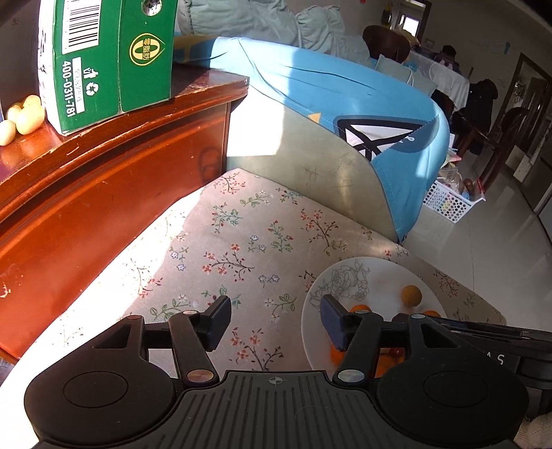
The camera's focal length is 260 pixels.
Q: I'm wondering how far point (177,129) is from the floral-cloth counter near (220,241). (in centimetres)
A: roughly 15.1 centimetres
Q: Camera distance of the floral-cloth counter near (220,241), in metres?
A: Around 0.319 metres.
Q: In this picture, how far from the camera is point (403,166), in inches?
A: 11.7 inches.
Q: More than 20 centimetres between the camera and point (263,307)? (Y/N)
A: Y
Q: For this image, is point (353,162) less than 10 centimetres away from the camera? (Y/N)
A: N
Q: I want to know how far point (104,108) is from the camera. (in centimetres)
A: It's roughly 15.7 centimetres from the lens.
